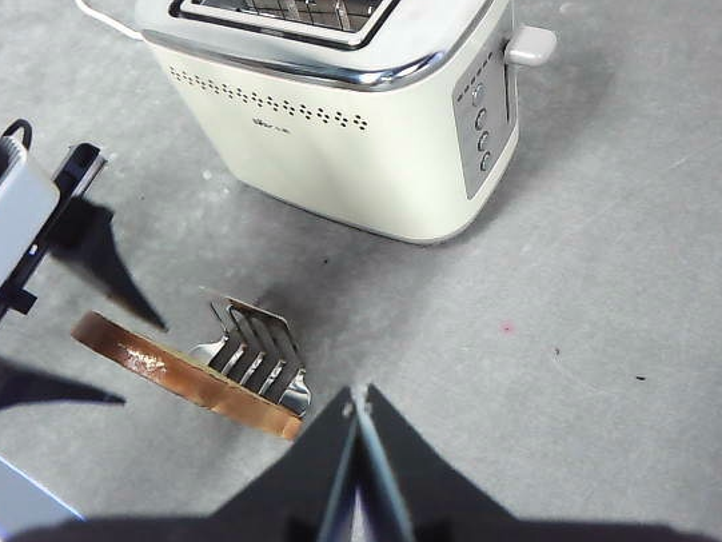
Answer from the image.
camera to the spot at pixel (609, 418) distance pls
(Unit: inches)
~14.9 in
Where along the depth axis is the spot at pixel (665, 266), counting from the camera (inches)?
~16.6 in
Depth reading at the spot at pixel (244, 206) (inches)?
~21.5 in
